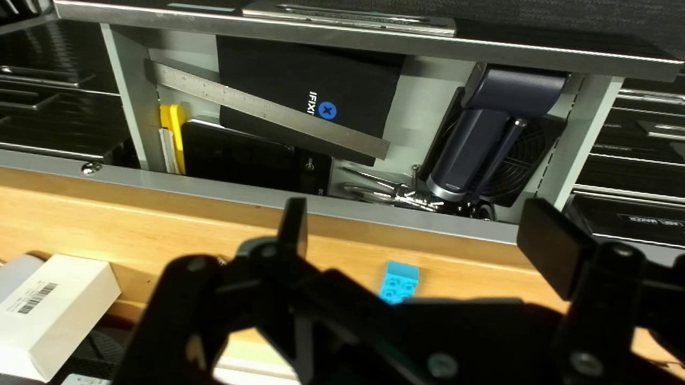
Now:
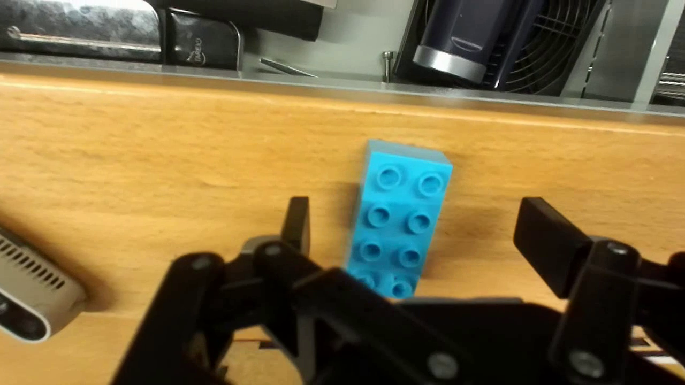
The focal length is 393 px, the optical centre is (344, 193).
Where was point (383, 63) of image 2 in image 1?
[412, 170]
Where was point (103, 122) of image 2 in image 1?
hidden
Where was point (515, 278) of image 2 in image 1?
hidden
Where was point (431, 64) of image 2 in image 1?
[433, 191]
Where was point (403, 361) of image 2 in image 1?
on the gripper
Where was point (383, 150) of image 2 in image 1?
[392, 271]
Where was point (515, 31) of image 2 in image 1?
[484, 175]
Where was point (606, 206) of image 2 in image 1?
[494, 292]
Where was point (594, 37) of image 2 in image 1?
[544, 165]
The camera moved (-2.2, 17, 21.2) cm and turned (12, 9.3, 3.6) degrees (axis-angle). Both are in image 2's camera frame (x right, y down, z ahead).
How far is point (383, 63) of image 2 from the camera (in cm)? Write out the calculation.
In image 1: (412, 170)
Lens distortion: small
Corrected for the turn = (412, 170) rotated by (-12, -9.3, -3.6) degrees = (349, 250)
Parallax in y = 250 - 63 = 187 px
Pixels from centre = 250 - 193 = 57 px
Depth = (focal length * move down - pixels from centre * move ahead) / parallax = (393 * 17 - 57 * 21.2) / 187 = (6681 - 1208.4) / 187 = 5472.6 / 187 = 29.3 cm
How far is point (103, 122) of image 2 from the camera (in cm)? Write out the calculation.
In image 1: hidden, so can't triangulate
Depth by eye ≈ 16.1 cm
